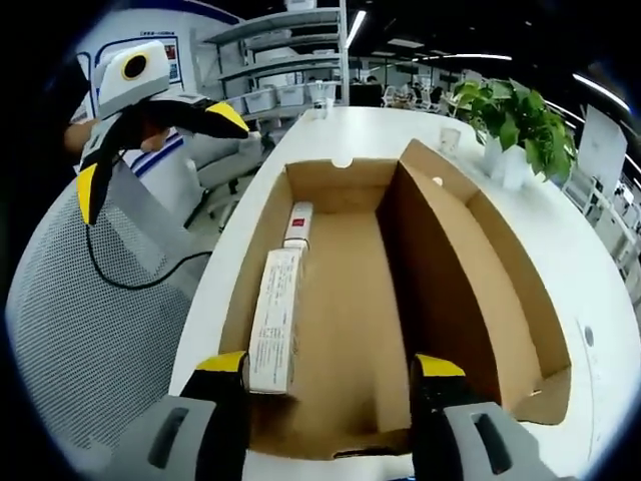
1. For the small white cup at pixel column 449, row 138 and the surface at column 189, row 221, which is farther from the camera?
surface at column 189, row 221
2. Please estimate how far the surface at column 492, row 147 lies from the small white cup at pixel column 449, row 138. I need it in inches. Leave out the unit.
5.9
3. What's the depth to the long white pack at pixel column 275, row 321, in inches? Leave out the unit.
5.3
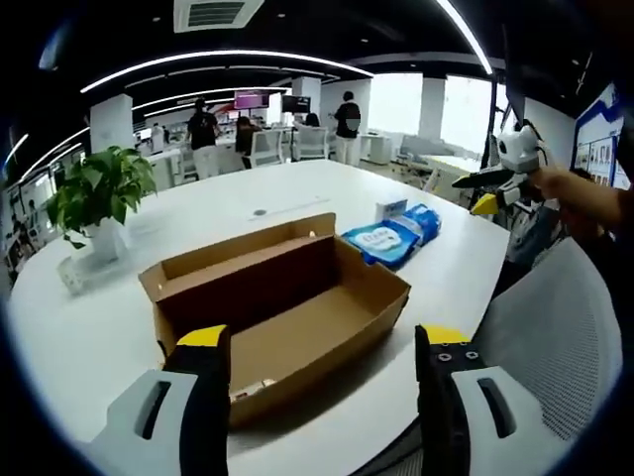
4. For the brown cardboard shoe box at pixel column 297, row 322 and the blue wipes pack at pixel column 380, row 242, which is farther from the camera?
blue wipes pack
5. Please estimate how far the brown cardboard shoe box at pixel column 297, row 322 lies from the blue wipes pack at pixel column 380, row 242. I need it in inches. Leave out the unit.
9.3
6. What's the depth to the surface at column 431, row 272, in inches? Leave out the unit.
15.6
